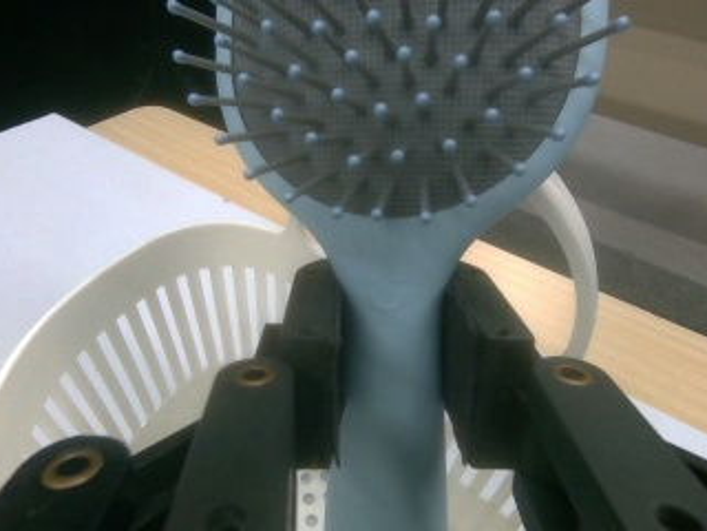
Need depth of the basket seen at column 98, row 355 from the camera. (Unit: cm) Return JSON. Answer: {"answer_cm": 14.8}
If I drew a straight line from the basket seen at column 98, row 355 to pixel column 71, row 189, how long would it be? (Unit: cm) Return JSON. Answer: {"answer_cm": 23.9}
Which is further off, pixel column 71, row 189 or pixel column 359, row 47? Return JSON. Answer: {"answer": "pixel column 71, row 189"}
Need the closer of pixel column 438, row 206 and pixel column 9, row 379 to the camera. Return JSON. Answer: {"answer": "pixel column 438, row 206"}
